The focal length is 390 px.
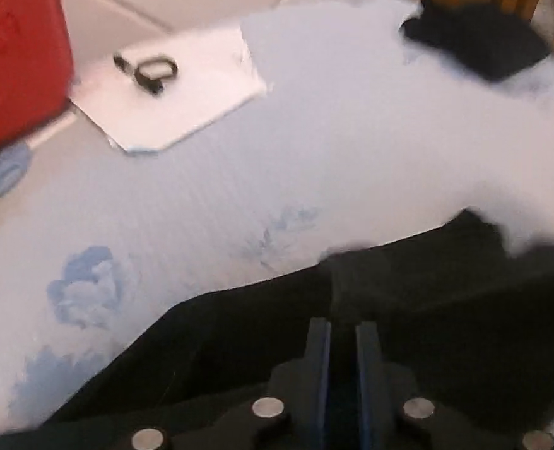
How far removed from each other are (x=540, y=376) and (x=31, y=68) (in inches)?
19.17

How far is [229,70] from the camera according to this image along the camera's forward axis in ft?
1.353

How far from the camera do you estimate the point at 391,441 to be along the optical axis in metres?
0.067

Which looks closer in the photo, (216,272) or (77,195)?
(216,272)

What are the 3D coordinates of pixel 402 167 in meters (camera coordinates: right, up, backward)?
(0.104, 0.049, -0.312)

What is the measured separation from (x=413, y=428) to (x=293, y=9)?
0.603m

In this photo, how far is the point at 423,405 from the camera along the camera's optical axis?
0.240 feet

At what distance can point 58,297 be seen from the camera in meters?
0.244

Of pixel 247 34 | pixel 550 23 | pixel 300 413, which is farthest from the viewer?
pixel 550 23

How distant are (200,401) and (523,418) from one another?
6.73 inches

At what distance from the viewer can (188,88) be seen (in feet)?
1.283

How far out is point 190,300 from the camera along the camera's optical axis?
22.5 centimetres

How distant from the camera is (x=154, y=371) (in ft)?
0.588

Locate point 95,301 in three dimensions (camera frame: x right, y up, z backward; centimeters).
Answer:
(-12.6, -5.0, -24.2)

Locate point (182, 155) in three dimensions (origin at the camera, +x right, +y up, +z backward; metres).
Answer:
(-0.083, 0.060, -0.328)

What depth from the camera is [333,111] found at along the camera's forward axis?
1.185ft

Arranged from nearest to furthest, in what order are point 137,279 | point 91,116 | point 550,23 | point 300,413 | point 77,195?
point 300,413 < point 137,279 < point 77,195 < point 91,116 < point 550,23

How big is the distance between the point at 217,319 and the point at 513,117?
1.250 feet

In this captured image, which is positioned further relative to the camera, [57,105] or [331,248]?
[57,105]

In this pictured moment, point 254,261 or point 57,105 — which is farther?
point 57,105

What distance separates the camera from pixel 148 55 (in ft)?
1.447

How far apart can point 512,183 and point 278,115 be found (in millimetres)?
225

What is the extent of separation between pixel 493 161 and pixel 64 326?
38.0 centimetres
